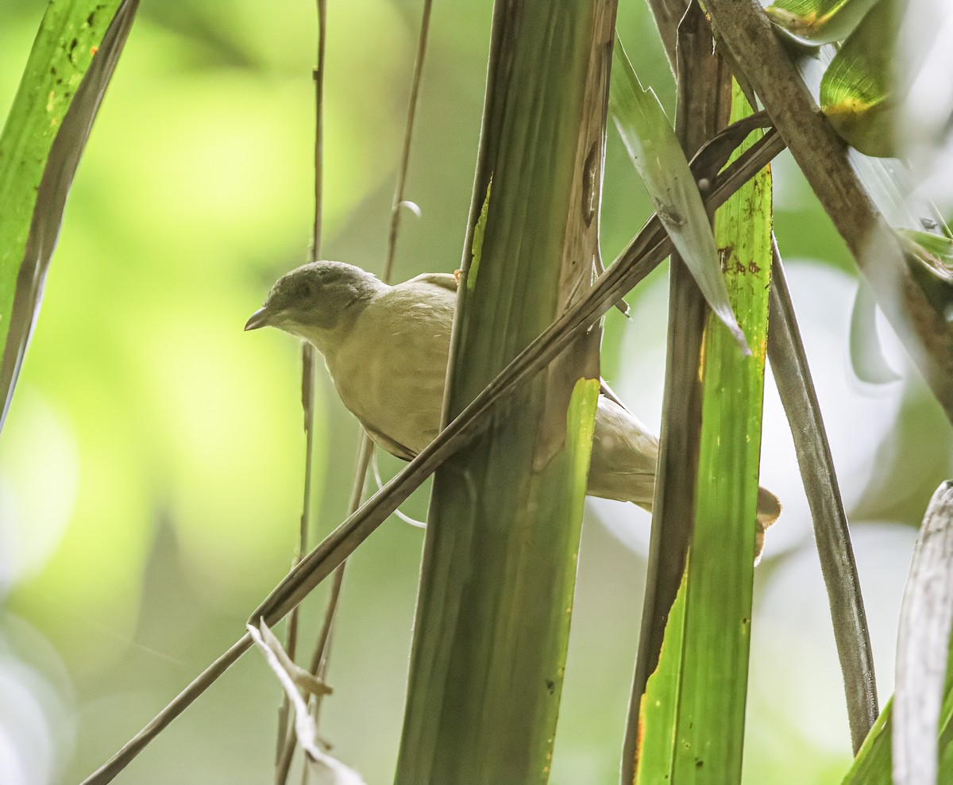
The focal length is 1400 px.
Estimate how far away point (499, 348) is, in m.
0.256
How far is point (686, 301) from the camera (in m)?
0.258
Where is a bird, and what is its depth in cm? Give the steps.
Position in the image: (413, 371)
Edge pixels: (272, 291), (763, 532)
Size in pixels = √((763 - 272)² + (532 - 291)²) = 547 px
Actual size ≈ 16.0 cm
Distance from the camera = focal length · actual size / size in pixels = 1400 · 16.0 / 547 = 41.0 cm
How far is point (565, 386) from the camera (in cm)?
25.9
